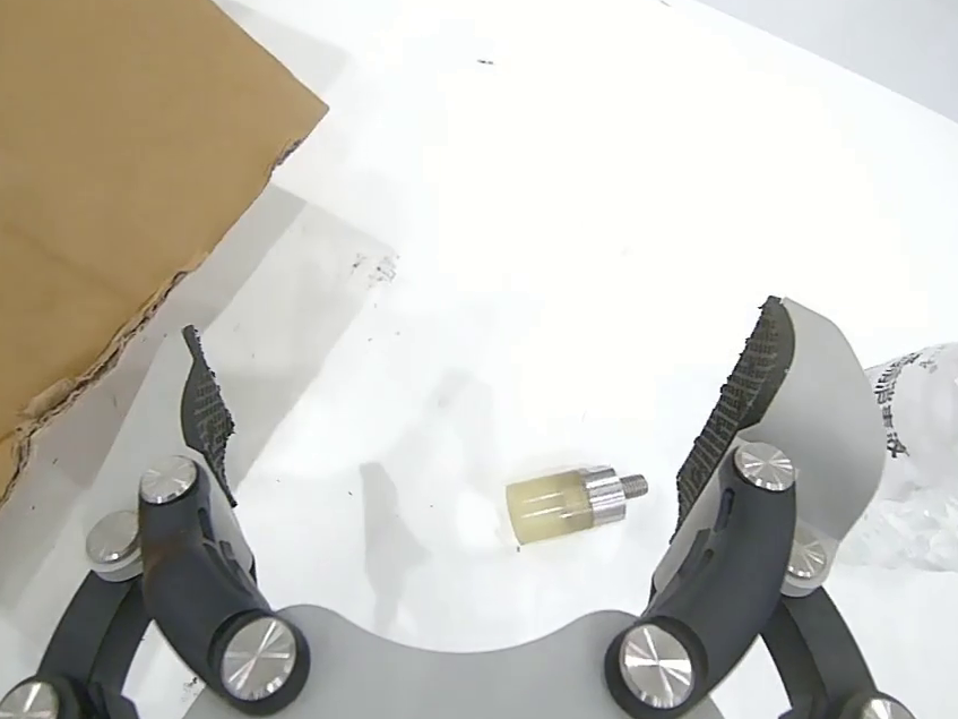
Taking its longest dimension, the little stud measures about 6.8 centimeters.
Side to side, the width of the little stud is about 2.6 centimeters.
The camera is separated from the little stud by 24.5 centimeters.
